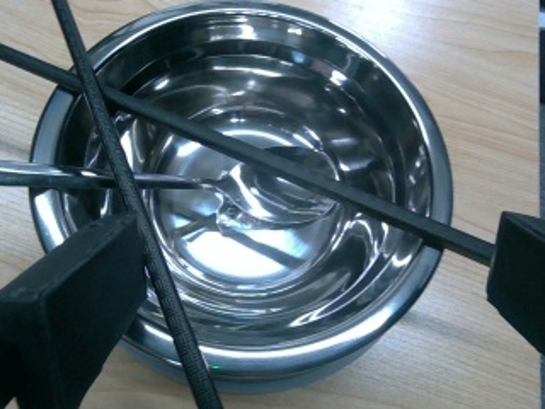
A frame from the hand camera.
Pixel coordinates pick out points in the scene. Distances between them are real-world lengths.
Measured point to point, the point at [435, 268] and the point at [230, 162] are 0.090 m apart.
The camera sees the point at [522, 365] at a depth of 0.155 m.
The distance from the camera to the point at [171, 212] comes out to 0.153 m.
The image puts the point at [259, 195] at a depth of 0.155 m.
From the camera's viewpoint, the closer of the point at [368, 246] and the point at [435, 268] is the point at [435, 268].
The distance from the point at [171, 212] to the point at [506, 113] is 0.195 m.
Along the camera's viewing axis, the point at [506, 113] is 0.211 m out.
